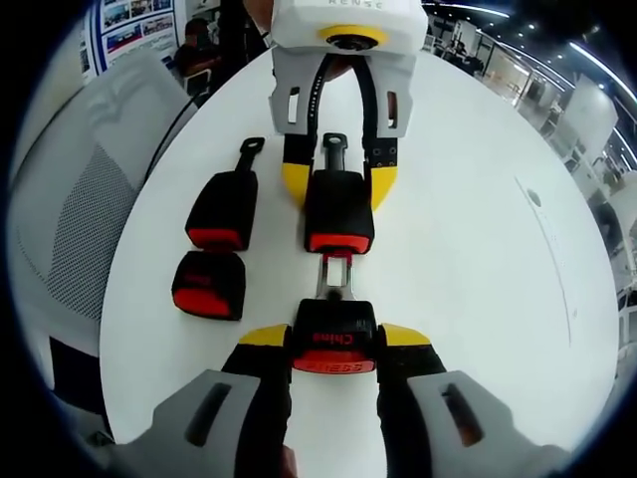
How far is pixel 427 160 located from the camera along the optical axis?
244 millimetres

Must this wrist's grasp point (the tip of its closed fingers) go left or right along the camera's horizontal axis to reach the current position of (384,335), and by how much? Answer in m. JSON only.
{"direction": "right", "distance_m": 0.027}

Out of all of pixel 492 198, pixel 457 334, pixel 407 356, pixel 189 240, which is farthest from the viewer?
pixel 492 198

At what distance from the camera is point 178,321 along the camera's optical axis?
0.416 feet

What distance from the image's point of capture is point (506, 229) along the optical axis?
7.77 inches

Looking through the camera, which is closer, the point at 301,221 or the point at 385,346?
the point at 385,346

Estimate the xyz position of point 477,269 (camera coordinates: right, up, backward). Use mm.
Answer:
(150, -31, -166)

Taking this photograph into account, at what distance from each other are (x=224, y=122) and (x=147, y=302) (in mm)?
273

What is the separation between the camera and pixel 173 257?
0.154m

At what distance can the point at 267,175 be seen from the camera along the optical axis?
207 millimetres

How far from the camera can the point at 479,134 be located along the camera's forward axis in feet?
0.994

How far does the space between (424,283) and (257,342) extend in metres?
0.135

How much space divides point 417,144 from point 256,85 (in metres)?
0.357

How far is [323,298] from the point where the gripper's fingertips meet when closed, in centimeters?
2.4

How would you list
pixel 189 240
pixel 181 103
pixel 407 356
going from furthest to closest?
1. pixel 181 103
2. pixel 189 240
3. pixel 407 356

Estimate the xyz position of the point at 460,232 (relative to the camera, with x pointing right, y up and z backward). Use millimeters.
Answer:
(142, 6, -188)

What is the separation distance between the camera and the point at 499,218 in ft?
0.674

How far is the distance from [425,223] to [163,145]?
37.7cm

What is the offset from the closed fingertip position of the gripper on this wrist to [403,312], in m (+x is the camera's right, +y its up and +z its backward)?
(0.056, 0.006, -0.019)

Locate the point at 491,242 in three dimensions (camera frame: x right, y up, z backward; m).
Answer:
(0.189, -0.005, -0.185)

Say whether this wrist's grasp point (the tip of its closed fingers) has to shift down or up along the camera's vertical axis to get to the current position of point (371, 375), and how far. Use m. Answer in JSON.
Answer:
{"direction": "down", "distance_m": 0.032}

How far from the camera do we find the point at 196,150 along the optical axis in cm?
23.1

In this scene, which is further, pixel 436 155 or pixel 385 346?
pixel 436 155

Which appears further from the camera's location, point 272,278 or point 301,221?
point 301,221

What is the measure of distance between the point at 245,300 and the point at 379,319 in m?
0.098

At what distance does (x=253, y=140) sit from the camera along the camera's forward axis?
0.224m

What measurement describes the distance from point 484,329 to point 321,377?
146 millimetres
